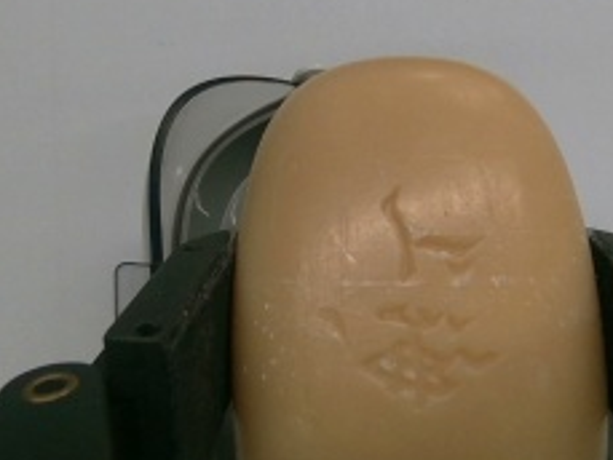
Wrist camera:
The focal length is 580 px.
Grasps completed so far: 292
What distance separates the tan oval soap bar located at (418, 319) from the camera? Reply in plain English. Close to 7.7cm.
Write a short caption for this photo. Tan bar with engraved marks between dark jaws
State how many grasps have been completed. 292 grasps
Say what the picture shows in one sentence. A smooth, tan, rounded bar that looks like soap, with marks pressed into its face, sits between dark gripper jaws in front of a pale grey surface.
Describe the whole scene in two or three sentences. A tan, rounded object resembling a bar of soap fills much of the view, with worn engraved marks on its face and small pale specks on its surface. Dark gripper parts are on both sides of it, and a brass-coloured ring shows at the lower left. Behind it are a dark curved object with a clear, dark-edged part and a plain light grey background.
